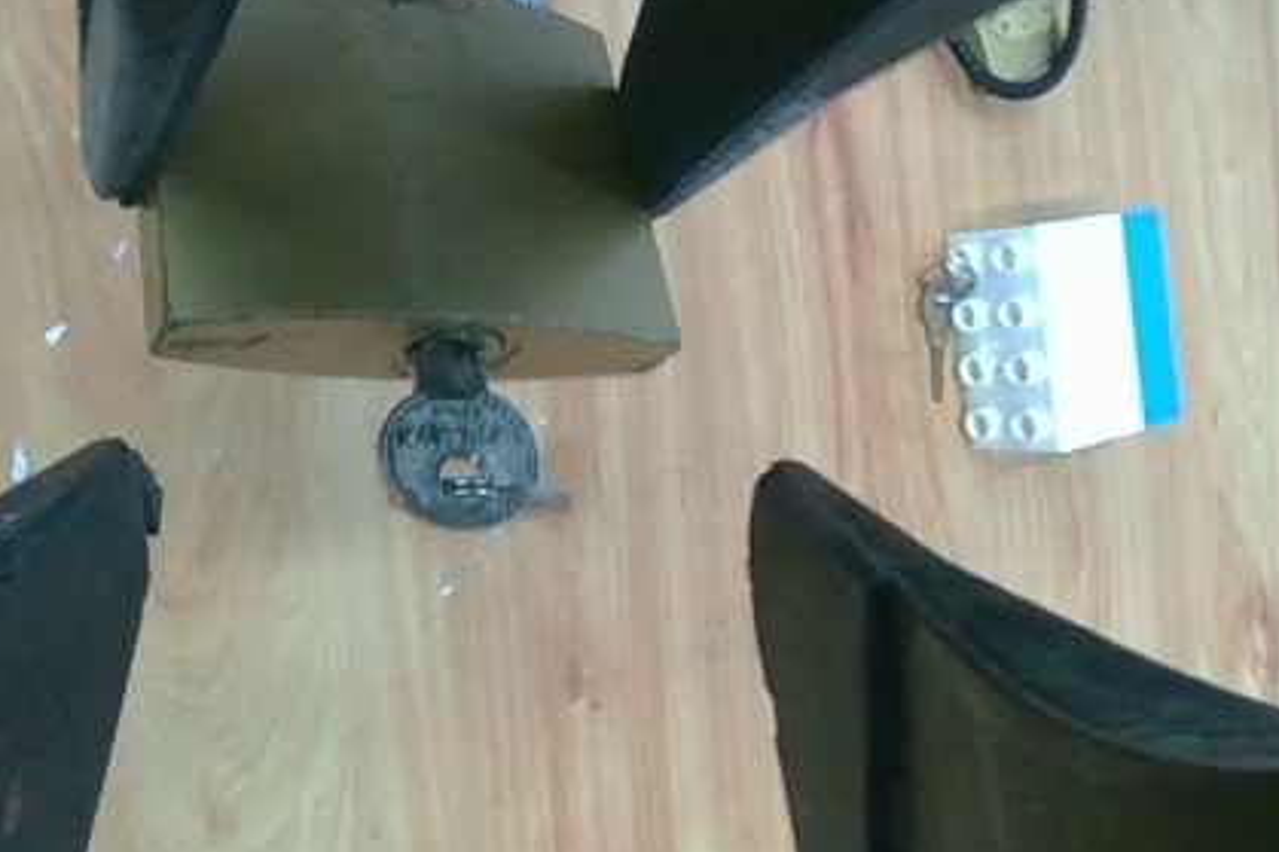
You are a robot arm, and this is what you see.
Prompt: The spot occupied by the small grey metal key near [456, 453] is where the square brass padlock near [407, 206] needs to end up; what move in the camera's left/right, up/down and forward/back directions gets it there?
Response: 0.2 in to the right / 1.1 in down / 0.0 in back.

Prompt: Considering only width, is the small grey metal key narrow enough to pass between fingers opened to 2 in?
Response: Yes.

